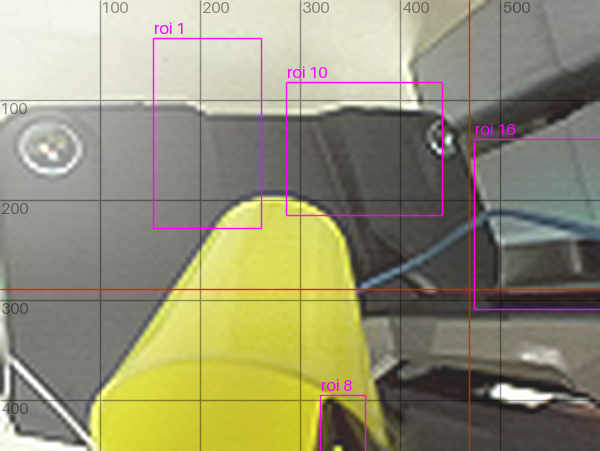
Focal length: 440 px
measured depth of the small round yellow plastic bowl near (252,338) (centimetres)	11.3
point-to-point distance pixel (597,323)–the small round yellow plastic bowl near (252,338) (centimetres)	16.6
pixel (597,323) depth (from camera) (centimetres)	19.6
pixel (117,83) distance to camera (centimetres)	69.0
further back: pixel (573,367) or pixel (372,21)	pixel (372,21)
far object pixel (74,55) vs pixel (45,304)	pixel (74,55)
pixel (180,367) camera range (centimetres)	10.8
